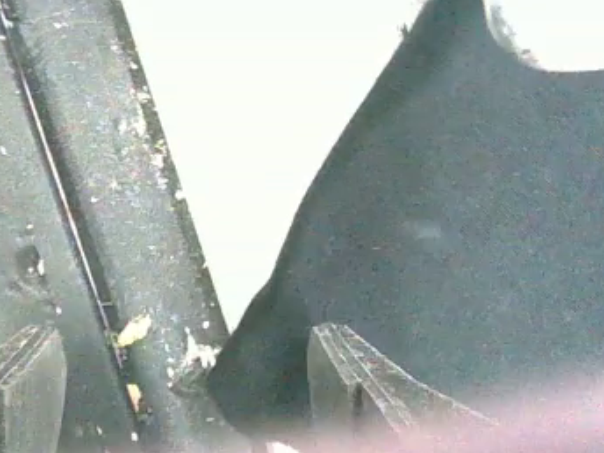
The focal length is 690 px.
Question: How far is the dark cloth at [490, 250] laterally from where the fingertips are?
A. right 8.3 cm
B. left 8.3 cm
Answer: A. right 8.3 cm

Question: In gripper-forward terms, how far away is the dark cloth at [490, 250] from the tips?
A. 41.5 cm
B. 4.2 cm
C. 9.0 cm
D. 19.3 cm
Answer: B. 4.2 cm

